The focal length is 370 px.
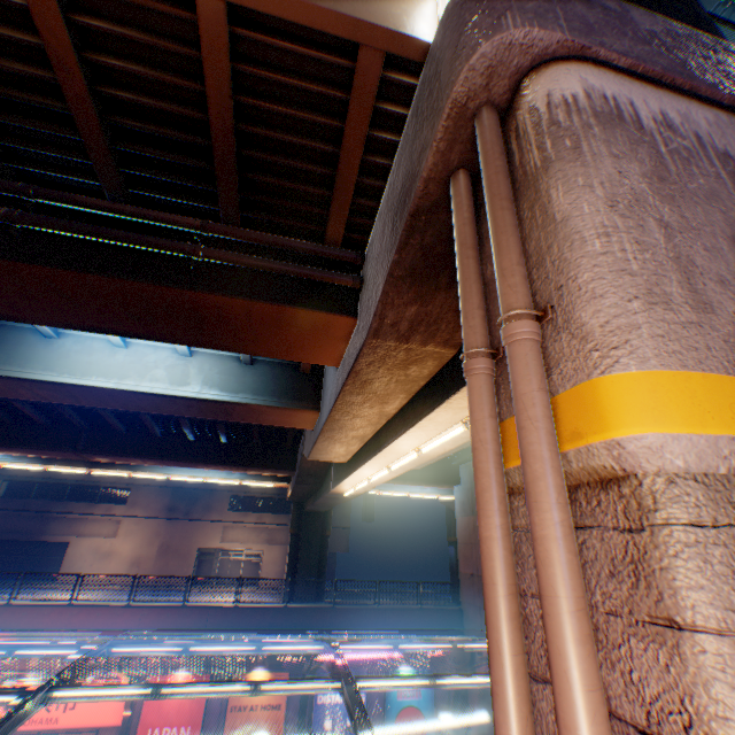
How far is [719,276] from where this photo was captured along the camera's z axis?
2.20 meters

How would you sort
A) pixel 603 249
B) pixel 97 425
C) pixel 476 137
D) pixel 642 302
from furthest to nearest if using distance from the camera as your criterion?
1. pixel 97 425
2. pixel 476 137
3. pixel 603 249
4. pixel 642 302

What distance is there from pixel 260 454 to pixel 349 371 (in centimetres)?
1636

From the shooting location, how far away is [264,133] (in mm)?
5250

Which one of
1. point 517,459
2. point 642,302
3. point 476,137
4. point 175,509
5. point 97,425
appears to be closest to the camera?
point 642,302

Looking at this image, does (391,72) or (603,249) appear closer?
(603,249)

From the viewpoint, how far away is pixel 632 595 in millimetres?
1692

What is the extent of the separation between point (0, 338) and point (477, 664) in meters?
21.3

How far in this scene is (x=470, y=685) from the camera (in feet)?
34.3

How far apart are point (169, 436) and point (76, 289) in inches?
641

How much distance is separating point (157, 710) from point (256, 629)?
4748mm

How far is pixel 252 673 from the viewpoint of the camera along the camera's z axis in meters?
17.4

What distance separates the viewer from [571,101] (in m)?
2.80

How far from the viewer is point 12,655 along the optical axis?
436 inches

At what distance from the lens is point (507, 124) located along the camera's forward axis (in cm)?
324

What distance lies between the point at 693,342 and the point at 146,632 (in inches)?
757

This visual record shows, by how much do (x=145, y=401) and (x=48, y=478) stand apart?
3620 centimetres

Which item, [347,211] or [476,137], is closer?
[476,137]

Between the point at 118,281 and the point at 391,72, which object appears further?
the point at 118,281

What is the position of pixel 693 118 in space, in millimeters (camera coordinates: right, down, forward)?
(2732, -2087, 3084)

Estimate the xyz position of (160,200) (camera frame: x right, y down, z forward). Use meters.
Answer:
(-3.59, -2.90, 6.37)

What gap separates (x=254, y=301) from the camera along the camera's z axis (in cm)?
617

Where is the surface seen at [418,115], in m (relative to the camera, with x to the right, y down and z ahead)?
(0.58, -2.87, 4.18)
